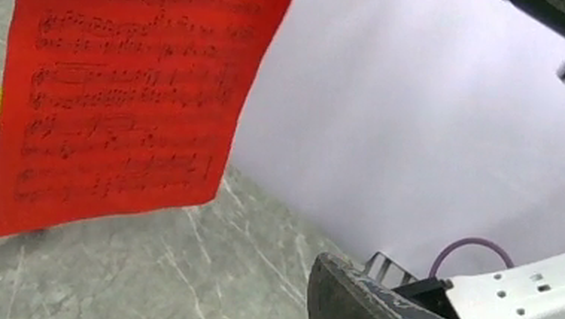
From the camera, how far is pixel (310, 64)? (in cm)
Roughly 80.1 cm.
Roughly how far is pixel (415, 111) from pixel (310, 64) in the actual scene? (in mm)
Roughly 132 mm.
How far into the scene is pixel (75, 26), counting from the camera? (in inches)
Roughly 14.9 in.
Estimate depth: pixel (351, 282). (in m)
Roughly 0.122 m.
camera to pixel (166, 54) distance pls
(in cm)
Roughly 43.1 cm.
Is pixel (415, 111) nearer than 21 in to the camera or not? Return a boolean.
False
